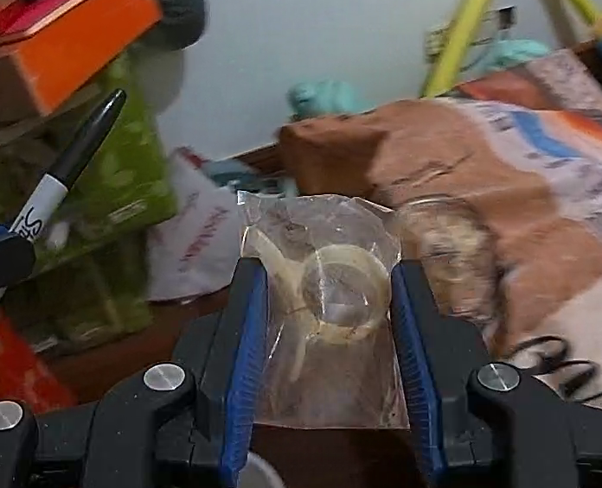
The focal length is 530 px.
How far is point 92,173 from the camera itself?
2.492ft

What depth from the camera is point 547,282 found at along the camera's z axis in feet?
1.59

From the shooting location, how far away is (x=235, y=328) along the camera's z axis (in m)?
0.10

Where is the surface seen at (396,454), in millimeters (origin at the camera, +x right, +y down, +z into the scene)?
(157, 368, 859)

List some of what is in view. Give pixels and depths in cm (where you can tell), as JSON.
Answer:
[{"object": "white plastic bag", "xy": [200, 240], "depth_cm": 111.0}, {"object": "clear plastic bag", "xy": [321, 292]}, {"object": "marker", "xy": [61, 175], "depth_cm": 19.6}]

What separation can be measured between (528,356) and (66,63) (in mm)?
602

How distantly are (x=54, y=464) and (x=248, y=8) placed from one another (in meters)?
1.22

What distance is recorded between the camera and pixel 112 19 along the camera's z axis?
0.64m

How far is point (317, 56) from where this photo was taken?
128.4 cm

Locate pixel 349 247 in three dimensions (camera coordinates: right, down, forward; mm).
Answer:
(12, 1, 133)

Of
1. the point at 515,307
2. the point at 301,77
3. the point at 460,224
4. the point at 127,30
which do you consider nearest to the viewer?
the point at 515,307

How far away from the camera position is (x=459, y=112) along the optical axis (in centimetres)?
63.3

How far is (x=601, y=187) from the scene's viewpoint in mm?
553

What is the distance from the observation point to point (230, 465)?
7.2 centimetres

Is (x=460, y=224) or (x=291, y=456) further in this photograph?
(x=291, y=456)

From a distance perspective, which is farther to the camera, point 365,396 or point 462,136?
point 462,136

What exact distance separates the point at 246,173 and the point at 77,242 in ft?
1.85

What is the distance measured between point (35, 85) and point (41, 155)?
0.700 feet
